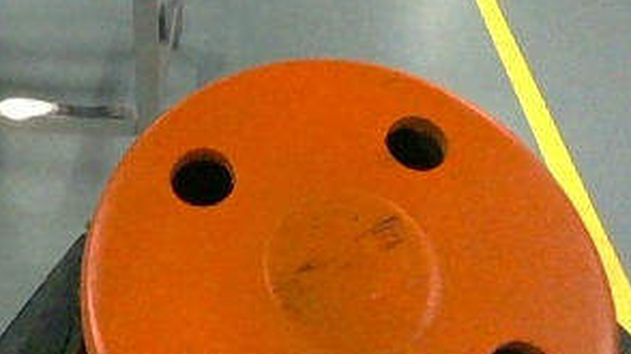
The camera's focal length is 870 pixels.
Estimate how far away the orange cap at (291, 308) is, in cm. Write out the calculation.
True size: about 4.3 cm
Edges: (84, 308), (612, 308)
Apparent size = 612 - 84 = 528 px
Depth = focal length * true size / apparent size = 870 * 4.3 / 528 = 7.1 cm
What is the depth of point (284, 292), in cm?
6.9
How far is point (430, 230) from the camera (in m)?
0.071
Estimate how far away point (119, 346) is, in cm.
6.7
